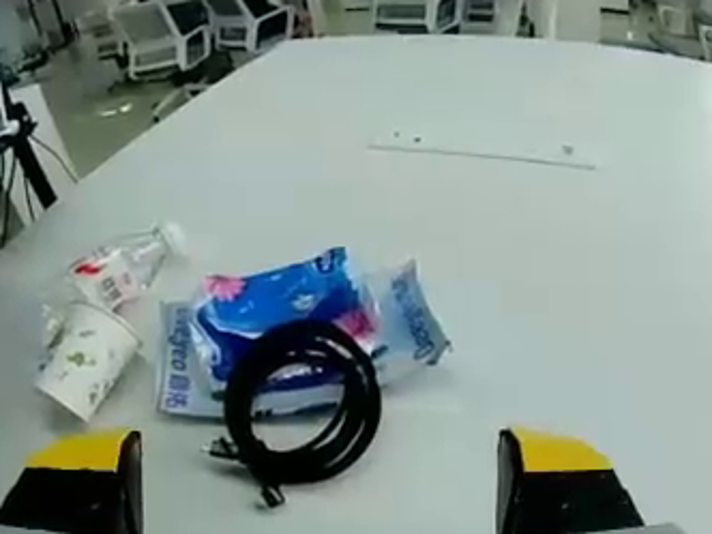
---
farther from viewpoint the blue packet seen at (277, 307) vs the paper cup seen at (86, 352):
The blue packet
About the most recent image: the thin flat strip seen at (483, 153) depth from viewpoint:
51.7cm
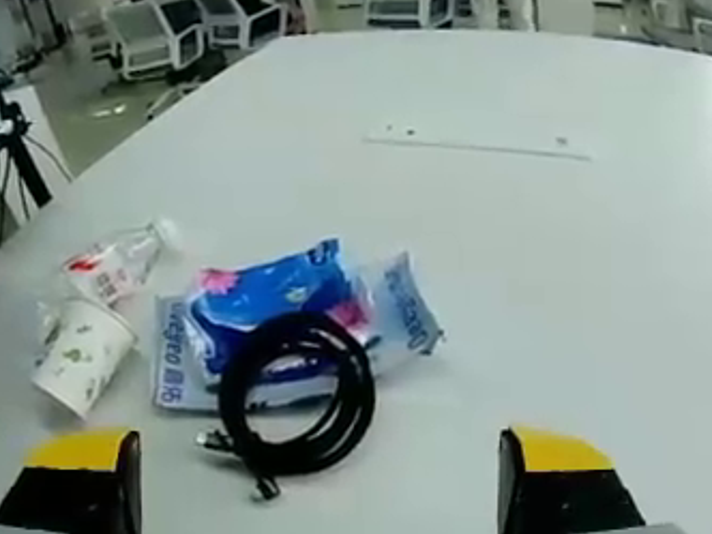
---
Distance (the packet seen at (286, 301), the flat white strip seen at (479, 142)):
32.6cm
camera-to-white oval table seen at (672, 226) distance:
36.5cm
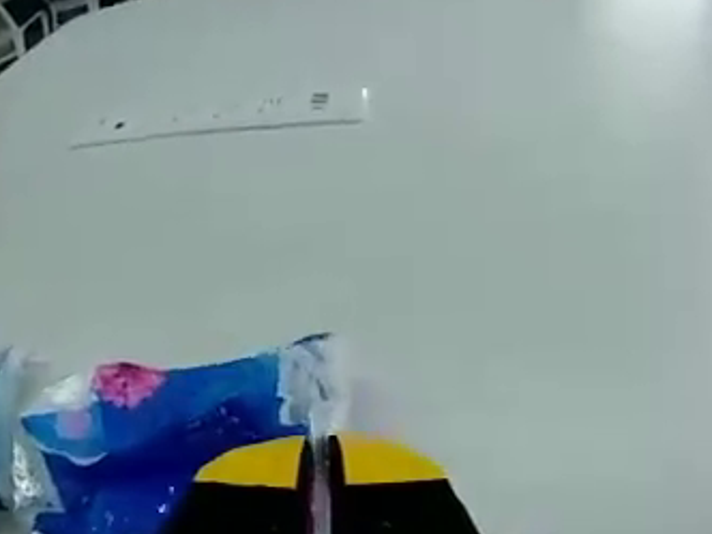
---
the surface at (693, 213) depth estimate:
23.6cm
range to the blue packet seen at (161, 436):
13.2cm
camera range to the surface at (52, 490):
13.2cm
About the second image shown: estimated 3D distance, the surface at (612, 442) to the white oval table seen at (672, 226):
24.7cm
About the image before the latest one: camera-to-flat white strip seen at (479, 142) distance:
52.2cm
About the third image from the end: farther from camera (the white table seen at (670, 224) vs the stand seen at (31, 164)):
The stand
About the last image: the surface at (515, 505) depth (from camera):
15.2cm
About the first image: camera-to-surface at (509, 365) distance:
29.8cm
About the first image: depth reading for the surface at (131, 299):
38.8cm
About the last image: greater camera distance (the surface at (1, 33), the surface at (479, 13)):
The surface at (1, 33)
